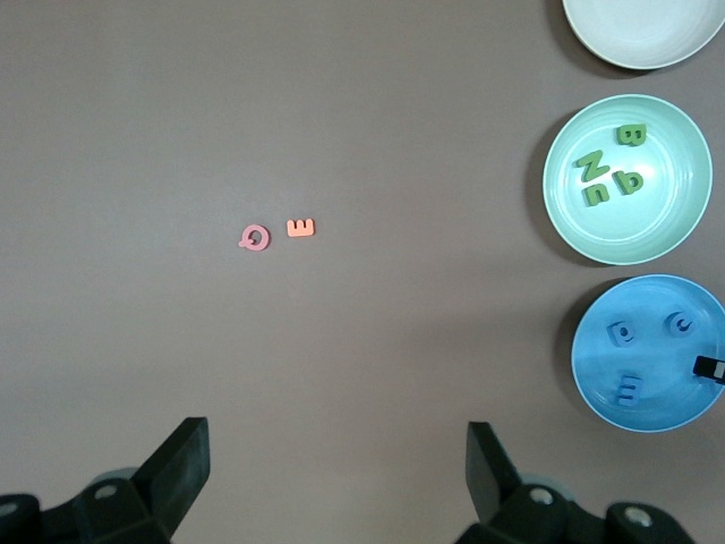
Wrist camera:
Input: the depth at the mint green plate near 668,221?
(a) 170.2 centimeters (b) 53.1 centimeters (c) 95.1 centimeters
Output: (b) 53.1 centimeters
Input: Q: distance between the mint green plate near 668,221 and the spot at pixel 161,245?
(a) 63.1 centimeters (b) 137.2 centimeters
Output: (a) 63.1 centimeters
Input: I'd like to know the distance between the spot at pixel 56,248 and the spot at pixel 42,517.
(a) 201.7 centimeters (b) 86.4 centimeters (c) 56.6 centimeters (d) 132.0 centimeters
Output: (c) 56.6 centimeters
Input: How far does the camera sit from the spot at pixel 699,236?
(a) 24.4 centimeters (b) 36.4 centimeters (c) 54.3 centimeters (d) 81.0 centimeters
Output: (c) 54.3 centimeters
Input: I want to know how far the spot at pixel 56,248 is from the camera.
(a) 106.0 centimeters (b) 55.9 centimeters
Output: (b) 55.9 centimeters
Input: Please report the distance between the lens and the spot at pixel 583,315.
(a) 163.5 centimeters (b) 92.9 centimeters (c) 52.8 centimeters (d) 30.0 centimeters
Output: (c) 52.8 centimeters
